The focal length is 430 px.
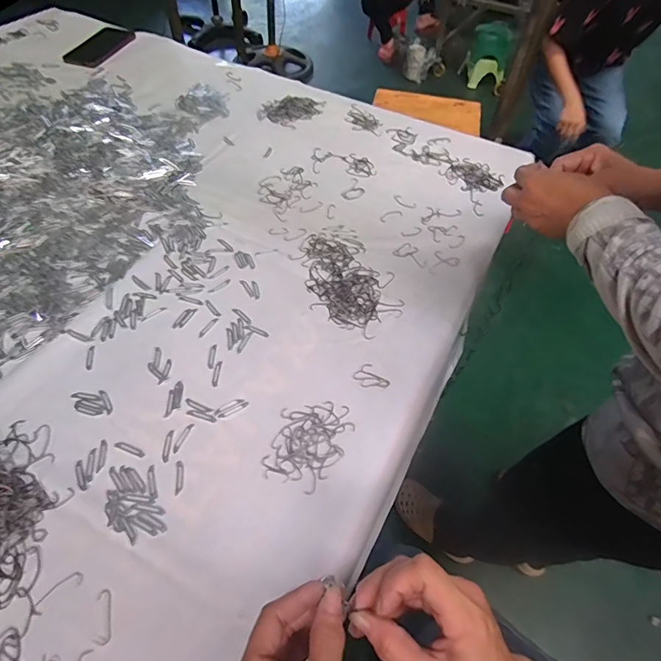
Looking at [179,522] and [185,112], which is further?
[185,112]

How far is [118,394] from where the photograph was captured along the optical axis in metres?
0.474

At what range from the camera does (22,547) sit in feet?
1.245

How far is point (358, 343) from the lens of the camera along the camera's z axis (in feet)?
1.720

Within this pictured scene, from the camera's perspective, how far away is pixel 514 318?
58.80 inches

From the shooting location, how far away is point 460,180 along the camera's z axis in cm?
72.6

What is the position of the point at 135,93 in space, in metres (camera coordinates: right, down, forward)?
(-0.388, -0.473, 0.857)

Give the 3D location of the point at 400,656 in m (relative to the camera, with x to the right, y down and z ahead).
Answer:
(0.041, 0.193, 0.254)

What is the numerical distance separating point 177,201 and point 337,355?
0.363 metres

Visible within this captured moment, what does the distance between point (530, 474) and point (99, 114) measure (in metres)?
1.363

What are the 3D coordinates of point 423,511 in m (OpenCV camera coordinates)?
(0.238, 0.464, 1.099)

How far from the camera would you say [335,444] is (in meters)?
0.447

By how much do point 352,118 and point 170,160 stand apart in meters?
0.351

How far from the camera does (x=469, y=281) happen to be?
595 mm

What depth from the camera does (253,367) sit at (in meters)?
0.500

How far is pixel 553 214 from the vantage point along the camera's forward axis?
0.457m

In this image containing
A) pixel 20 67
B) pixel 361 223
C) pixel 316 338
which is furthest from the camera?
pixel 20 67

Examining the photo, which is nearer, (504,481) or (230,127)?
(230,127)

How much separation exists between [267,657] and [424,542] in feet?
3.154

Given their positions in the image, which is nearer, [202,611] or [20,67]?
[202,611]

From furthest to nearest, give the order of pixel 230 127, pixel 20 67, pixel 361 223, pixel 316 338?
1. pixel 20 67
2. pixel 230 127
3. pixel 361 223
4. pixel 316 338

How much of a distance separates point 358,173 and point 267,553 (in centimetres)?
58.7

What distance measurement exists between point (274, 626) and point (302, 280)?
0.407 meters
